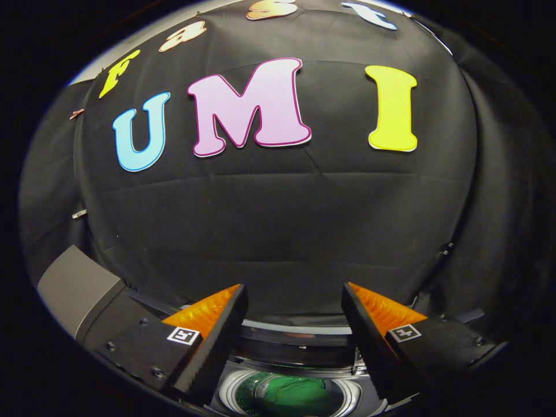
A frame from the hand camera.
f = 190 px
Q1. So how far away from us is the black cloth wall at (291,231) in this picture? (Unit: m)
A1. I'd estimate 0.594 m.

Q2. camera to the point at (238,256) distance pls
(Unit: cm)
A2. Estimated at 66.9 cm.

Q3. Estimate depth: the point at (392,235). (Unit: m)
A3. That's 0.546 m.

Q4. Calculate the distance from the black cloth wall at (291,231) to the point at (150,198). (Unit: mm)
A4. 558 mm or so.

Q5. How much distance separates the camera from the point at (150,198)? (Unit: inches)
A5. The depth is 24.5 in.

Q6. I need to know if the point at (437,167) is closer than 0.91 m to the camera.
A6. yes

